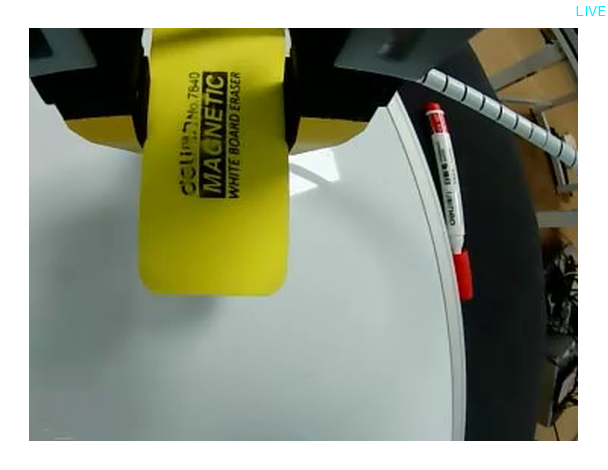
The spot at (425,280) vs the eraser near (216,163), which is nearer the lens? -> That's the eraser near (216,163).
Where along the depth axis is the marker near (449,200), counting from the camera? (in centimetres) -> 23.2 cm, roughly.
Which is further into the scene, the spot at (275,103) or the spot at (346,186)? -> The spot at (346,186) is deeper.
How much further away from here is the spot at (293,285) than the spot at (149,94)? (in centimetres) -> Just about 10.5 cm.
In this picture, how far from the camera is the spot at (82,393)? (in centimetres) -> Estimated at 14.3 cm.
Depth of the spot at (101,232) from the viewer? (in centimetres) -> About 15.6 cm from the camera.
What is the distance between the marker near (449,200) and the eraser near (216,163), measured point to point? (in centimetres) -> It's about 19.9 cm.
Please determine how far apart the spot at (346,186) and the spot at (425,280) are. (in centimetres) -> Estimated: 8.9 cm.
